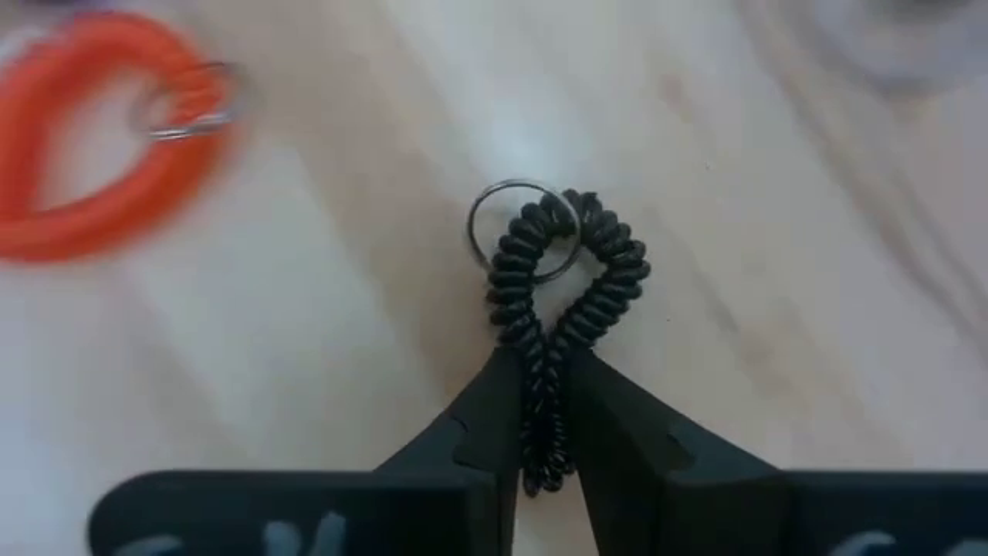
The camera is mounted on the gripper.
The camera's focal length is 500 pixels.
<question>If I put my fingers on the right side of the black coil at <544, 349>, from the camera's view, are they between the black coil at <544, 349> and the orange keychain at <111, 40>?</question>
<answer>No.</answer>
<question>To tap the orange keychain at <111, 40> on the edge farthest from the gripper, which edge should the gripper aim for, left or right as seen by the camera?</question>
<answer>Left.</answer>
